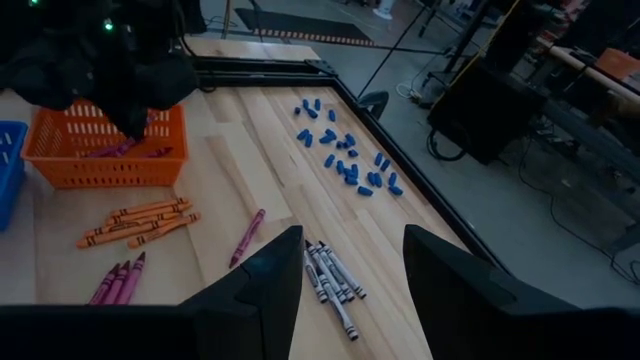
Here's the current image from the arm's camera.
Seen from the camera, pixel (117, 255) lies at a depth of 33 cm.
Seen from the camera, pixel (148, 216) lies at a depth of 37 cm.
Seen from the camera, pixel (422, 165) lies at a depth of 212 cm.
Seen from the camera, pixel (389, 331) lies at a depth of 38 cm.
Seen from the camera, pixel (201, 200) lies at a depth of 42 cm.
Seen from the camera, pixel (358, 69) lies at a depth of 293 cm.
